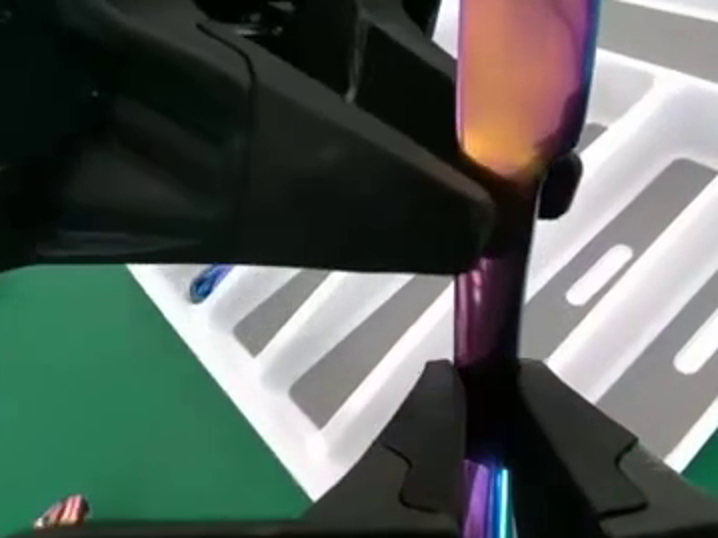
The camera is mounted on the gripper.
What distance separates the knife at (519, 101) from the camera, in cm? A rough figure will do. Leave out the unit.

8

depth from camera for the spot at (169, 235)
(Unit: cm) A rough figure will do. Leave out the unit.

10

Of the spot at (175, 239) and the spot at (157, 409), which lies nearer to the camera?

spot at (175, 239)

